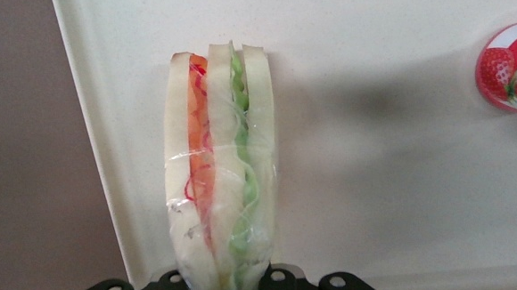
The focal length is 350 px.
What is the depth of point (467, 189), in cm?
21.4
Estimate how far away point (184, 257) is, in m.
0.117
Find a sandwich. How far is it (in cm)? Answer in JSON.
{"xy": [219, 189], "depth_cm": 12.7}
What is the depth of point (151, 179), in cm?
22.7
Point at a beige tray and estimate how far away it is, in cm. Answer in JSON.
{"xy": [365, 11], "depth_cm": 19.4}
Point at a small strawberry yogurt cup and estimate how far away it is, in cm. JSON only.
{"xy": [507, 69], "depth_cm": 17.1}
